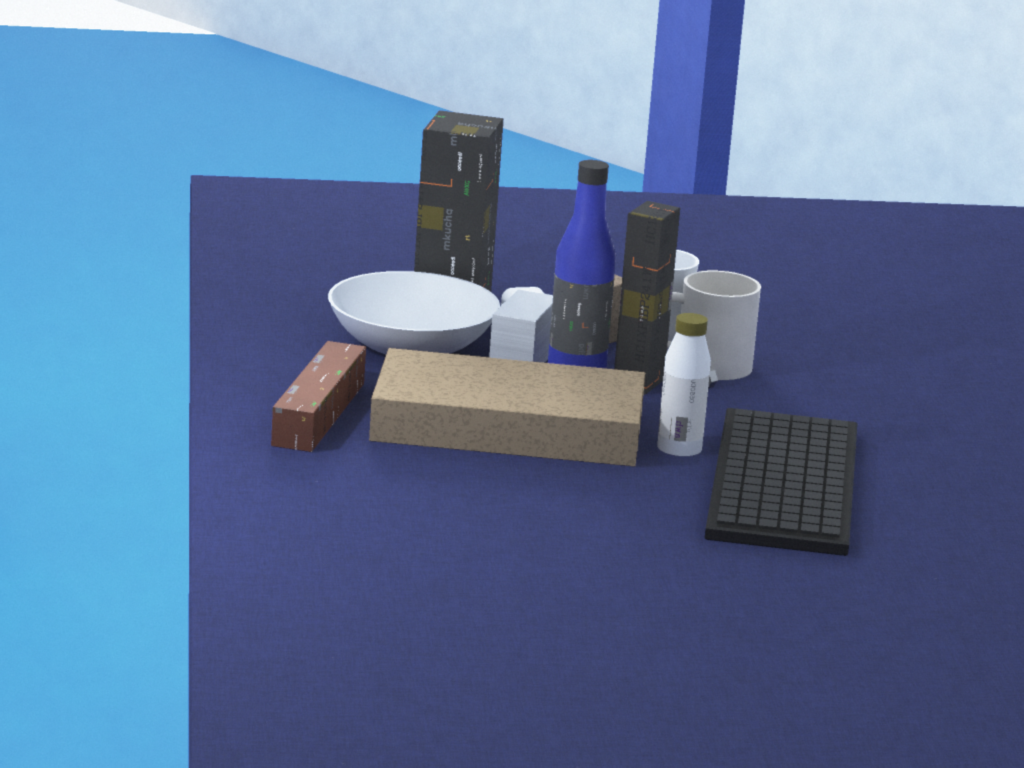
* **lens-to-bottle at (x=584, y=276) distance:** 3.1 m.
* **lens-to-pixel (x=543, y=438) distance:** 3.0 m.
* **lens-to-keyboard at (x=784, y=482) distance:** 2.9 m.
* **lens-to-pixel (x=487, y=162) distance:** 3.3 m.
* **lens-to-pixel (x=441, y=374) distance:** 3.1 m.
